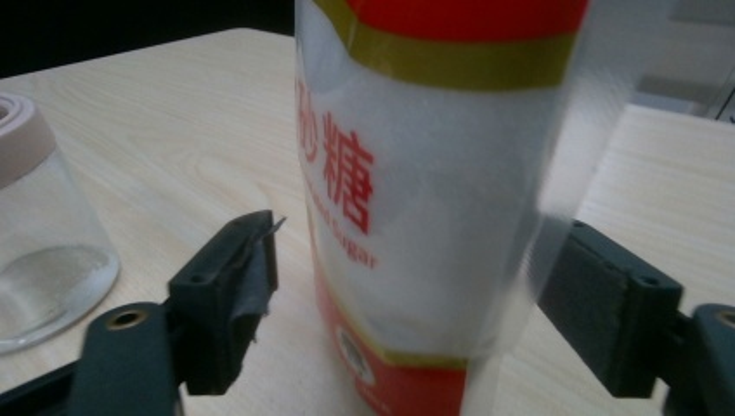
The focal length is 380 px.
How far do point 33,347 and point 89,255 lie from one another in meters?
0.05

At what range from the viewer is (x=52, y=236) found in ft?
0.53

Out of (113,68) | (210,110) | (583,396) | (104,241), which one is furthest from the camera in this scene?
(113,68)

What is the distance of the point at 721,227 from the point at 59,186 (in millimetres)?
357

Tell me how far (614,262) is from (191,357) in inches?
3.18

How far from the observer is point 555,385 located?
15.2cm

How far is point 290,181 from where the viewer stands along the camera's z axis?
280 millimetres

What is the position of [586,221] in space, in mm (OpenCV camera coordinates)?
(138, 8, 236)

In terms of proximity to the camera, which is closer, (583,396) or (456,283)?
(456,283)

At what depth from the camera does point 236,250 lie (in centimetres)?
7.8

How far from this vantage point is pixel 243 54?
1.783ft

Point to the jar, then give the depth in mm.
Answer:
(44,234), 157 mm

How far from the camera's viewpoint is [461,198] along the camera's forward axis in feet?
0.23

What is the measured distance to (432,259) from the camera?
0.07 meters

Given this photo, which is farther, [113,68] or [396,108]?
[113,68]

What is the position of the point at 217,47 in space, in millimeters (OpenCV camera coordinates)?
(-231, -248, 579)

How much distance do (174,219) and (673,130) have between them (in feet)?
1.36

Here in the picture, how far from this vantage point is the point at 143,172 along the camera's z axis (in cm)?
29.6

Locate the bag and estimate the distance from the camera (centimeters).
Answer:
[416, 217], 7.5 centimeters
